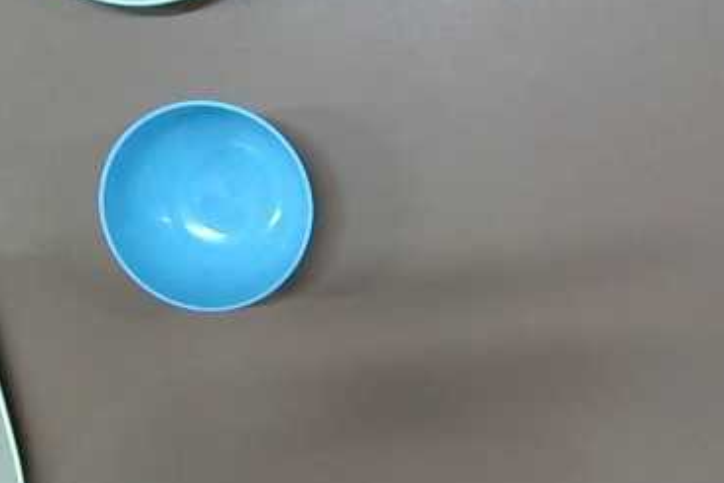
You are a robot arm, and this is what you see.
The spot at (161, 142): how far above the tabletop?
36 mm

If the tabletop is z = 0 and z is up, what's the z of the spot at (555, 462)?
0 mm

